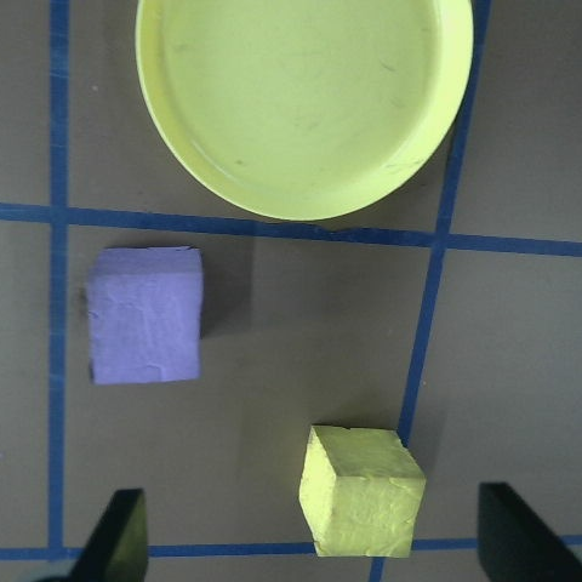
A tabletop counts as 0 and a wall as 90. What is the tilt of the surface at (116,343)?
4 deg

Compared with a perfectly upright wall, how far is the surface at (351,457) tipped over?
1 deg

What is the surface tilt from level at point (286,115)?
1 deg

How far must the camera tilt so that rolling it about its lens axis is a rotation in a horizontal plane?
20 deg

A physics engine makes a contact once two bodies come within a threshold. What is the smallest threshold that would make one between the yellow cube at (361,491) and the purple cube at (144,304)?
10.5 centimeters

